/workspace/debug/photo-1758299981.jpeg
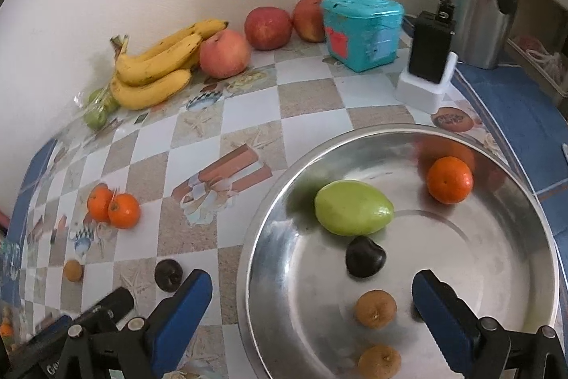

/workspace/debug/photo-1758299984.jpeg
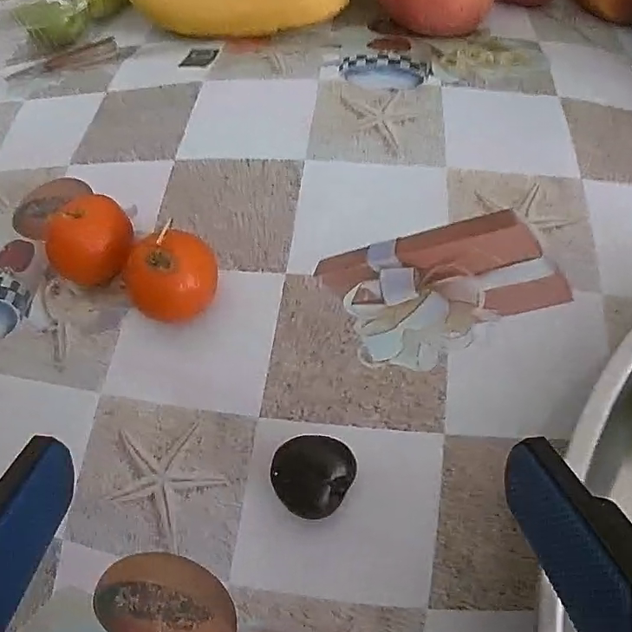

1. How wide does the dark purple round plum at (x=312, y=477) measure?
about 2.6 cm
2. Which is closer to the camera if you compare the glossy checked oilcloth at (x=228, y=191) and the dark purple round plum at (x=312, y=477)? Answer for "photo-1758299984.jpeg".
the dark purple round plum
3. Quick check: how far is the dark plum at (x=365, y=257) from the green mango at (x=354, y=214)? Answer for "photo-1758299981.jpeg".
about 2.8 cm
